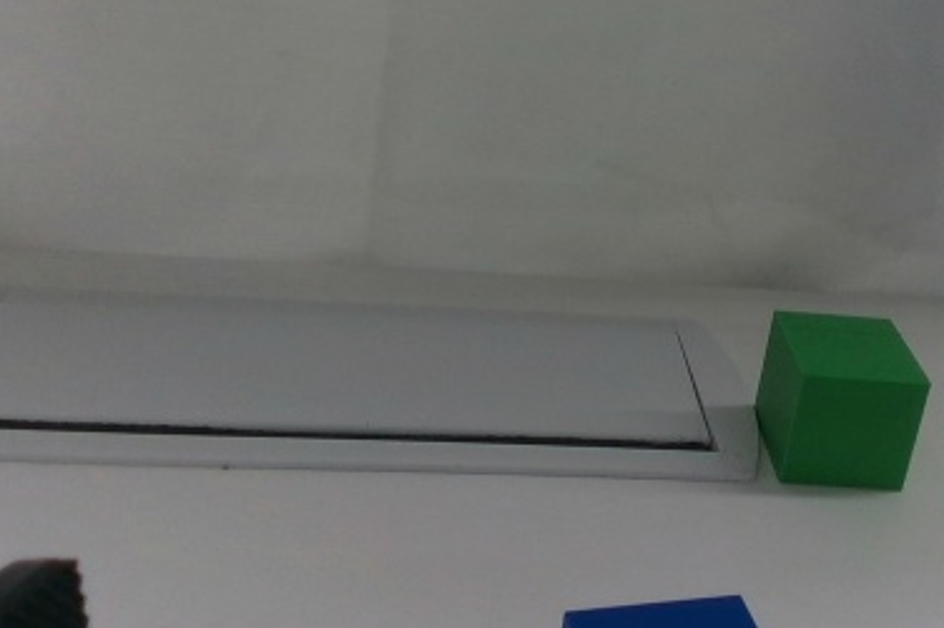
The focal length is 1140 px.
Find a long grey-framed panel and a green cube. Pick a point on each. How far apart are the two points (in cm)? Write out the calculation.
Long grey-framed panel: at (302, 373), depth ≈ 46.4 cm
Green cube: at (839, 403), depth ≈ 42.5 cm
Offset across the image ≈ 21.0 cm
Depth offset = 46.4 - 42.5 = 3.9 cm
Distance = sqrt(offset across the image^2 + depth offset^2) = sqrt(21.0^2 + 3.9^2) = 21.4 cm
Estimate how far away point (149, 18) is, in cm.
51.2
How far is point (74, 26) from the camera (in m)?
0.512
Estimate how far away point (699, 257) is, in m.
0.593
